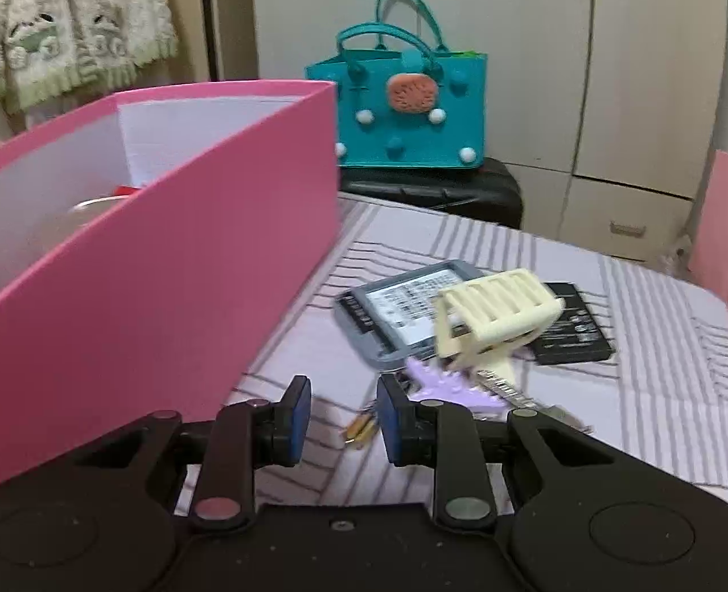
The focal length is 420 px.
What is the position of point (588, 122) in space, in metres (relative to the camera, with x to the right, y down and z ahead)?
(0.480, -0.364, 0.753)

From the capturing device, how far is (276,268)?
8.35 inches

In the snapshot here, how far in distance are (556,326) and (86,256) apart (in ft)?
0.731

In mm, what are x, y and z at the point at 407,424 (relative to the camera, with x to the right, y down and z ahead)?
(10, 30, 95)

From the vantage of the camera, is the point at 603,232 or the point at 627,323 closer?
the point at 627,323

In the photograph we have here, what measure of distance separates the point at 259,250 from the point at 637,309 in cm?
23.9

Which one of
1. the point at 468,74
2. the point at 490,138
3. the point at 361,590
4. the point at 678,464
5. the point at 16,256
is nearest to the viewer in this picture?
the point at 361,590

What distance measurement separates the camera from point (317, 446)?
16.9 cm

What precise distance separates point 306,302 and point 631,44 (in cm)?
87.0

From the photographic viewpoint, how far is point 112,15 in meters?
0.692

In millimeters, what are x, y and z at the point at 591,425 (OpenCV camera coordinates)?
(109, 61, 174)

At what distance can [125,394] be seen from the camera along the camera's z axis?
0.116 metres

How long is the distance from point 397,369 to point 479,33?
775 millimetres

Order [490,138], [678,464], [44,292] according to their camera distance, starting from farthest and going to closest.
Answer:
1. [490,138]
2. [678,464]
3. [44,292]

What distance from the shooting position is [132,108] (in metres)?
0.289

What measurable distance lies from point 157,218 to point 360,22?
80.9 cm

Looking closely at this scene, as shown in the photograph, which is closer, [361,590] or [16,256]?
[361,590]

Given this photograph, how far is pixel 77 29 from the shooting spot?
0.620m

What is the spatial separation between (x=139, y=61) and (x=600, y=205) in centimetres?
113.1

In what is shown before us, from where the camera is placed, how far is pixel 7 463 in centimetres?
7.1

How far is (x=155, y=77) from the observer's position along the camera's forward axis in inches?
35.51

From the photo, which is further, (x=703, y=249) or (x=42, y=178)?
(x=703, y=249)

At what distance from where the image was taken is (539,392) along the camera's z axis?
0.192m
